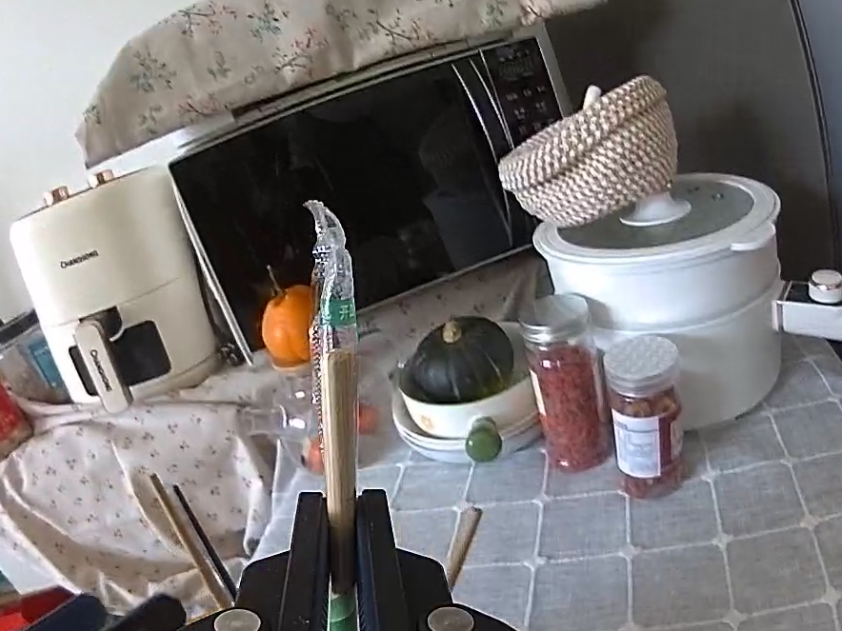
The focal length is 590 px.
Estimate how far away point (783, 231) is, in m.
0.523
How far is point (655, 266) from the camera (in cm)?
38.6
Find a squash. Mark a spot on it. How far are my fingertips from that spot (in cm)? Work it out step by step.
Where the fingertips would meet: at (350, 520), depth ~ 12.9 cm
Squash: at (465, 362), depth ~ 53.7 cm
Forward = object depth - fingertip depth = 53.7 - 12.9 = 40.8 cm
Right of the fingertips ~ 11.0 cm
Down from the fingertips ~ -3.4 cm
Distance = sqrt(forward**2 + right**2 + down**2) = sqrt(40.8**2 + 11.0**2 + (-3.4)**2) = 42.4 cm
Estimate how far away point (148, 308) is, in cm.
70.1
